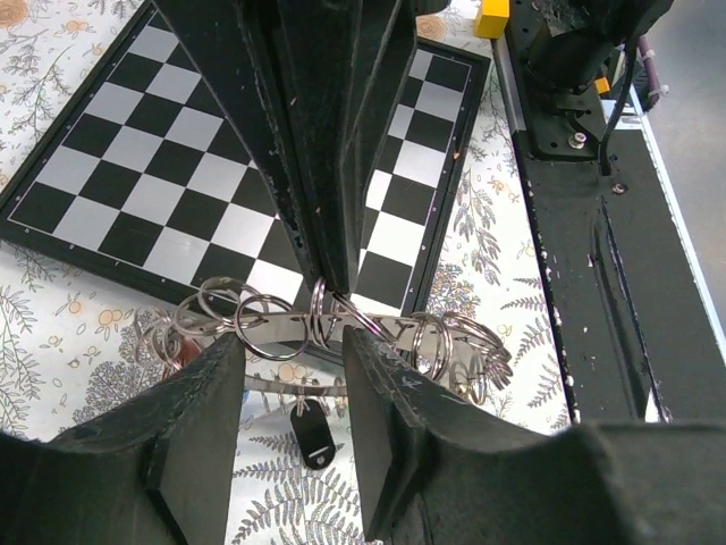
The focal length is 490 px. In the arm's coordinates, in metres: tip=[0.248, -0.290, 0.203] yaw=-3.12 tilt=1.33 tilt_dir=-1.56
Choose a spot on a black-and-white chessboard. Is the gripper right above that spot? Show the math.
Black-and-white chessboard: at (134, 198)
Spot straight below the gripper: (286, 434)
Error right in the image ≈ -0.115 m
Error up in the image ≈ 0.163 m
Image right, in the arm's axes = (cos(yaw), sin(yaw)) = (cos(-3.12), sin(-3.12)) = (-1.000, -0.022)
Image up, in the arm's axes = (-sin(yaw), cos(yaw)) = (0.022, -1.000)
Move = error right × image right + error up × image up = -0.115 × (-1.000, -0.022) + 0.163 × (0.022, -1.000) = (0.119, -0.160) m
Target = tip + move = (0.248, -0.290) + (0.119, -0.160) = (0.367, -0.450) m
Distance to move = √(0.119² + (-0.160)²) = 0.199 m
Lined up (within 0.02 m)? 0.199 ≥ 0.02, so no
